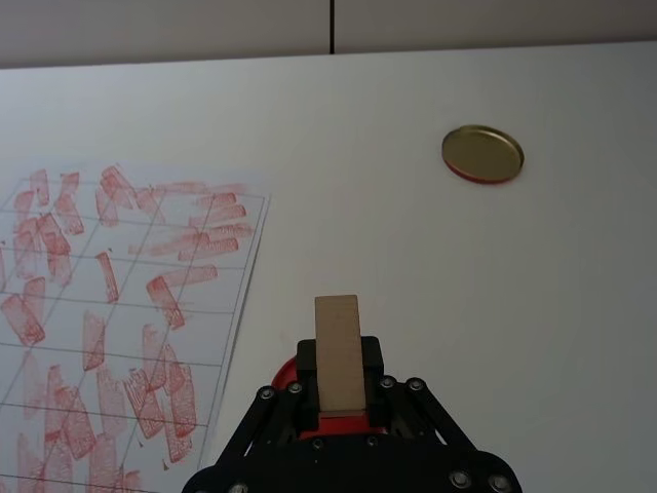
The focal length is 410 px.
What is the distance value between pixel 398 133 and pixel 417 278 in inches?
5.55

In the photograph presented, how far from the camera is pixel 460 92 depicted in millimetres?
378

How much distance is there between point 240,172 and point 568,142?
0.28 meters

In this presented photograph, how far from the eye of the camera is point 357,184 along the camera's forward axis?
317 millimetres

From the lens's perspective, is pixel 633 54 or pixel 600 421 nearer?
pixel 600 421

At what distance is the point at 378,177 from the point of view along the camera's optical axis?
32.1 centimetres

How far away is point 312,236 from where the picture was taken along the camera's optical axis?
0.29 meters

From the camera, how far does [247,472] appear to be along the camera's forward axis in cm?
10.5

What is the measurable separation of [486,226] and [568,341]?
0.09 meters

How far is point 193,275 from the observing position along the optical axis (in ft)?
0.89

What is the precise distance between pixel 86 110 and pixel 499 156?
361 millimetres

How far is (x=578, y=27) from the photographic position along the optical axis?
0.42 m

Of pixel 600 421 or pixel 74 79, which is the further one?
pixel 74 79

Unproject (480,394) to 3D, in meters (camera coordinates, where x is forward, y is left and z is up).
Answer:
(0.232, -0.089, -0.086)

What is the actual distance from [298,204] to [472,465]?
0.730 ft

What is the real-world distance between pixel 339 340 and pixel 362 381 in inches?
0.71

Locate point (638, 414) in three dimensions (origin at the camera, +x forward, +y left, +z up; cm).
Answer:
(22.7, -17.6, -9.5)

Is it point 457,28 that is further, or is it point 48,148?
point 457,28

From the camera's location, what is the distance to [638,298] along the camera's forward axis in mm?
268

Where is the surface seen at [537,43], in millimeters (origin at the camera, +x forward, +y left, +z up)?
(428, -225, 217)

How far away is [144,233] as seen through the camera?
0.29 meters

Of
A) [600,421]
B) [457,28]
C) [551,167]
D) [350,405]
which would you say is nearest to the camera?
[350,405]

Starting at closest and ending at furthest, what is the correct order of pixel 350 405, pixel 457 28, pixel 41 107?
pixel 350 405
pixel 41 107
pixel 457 28
